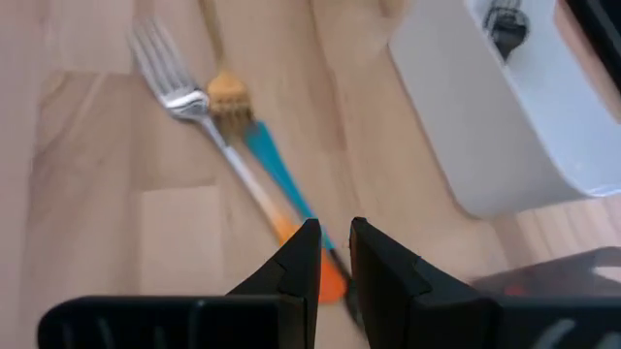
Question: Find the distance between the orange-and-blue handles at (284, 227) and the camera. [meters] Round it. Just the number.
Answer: 0.19

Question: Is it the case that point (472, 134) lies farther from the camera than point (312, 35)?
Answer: No.

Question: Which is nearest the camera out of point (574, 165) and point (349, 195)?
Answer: point (349, 195)

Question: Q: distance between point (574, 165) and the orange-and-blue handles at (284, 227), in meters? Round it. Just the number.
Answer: 0.26

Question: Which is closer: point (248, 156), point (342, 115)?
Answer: point (248, 156)

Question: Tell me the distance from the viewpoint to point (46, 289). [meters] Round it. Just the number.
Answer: 0.15

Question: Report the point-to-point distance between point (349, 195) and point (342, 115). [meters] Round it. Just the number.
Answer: 0.06

